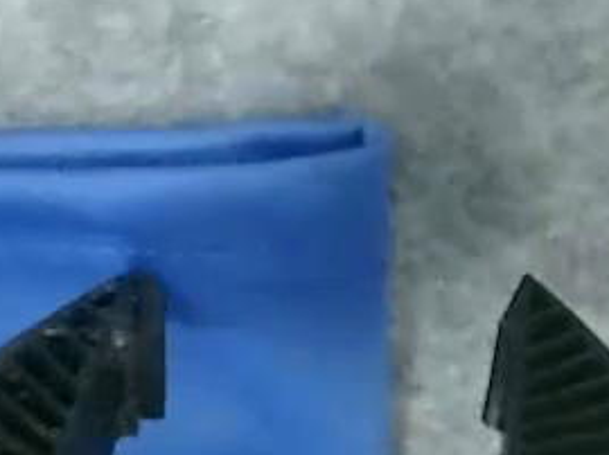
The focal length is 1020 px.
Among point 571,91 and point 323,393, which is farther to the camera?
point 323,393

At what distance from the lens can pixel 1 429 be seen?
0.101 m

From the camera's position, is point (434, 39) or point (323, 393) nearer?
point (434, 39)

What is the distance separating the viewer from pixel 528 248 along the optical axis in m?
0.127

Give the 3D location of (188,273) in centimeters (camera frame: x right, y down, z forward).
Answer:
(-1.4, 0.6, 12.7)

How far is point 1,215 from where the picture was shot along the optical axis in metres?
0.121

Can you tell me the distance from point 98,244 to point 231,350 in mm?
24

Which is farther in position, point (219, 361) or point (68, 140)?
point (219, 361)

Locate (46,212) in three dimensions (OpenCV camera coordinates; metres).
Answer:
(-0.031, -0.002, 0.120)

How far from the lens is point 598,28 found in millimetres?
109

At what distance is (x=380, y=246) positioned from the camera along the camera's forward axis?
0.124 m

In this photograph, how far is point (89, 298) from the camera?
123mm

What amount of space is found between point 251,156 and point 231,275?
0.72 inches

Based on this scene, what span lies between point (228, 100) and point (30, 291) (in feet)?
0.127

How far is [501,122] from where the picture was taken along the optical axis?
0.116 meters

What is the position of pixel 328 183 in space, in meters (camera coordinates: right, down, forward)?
(0.003, -0.005, 0.117)

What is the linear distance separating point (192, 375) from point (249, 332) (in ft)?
0.037

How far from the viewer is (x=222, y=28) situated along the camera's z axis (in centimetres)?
10.8

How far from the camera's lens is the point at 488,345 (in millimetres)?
138

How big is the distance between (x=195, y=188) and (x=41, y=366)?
2.6cm

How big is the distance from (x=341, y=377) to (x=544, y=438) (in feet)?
0.132
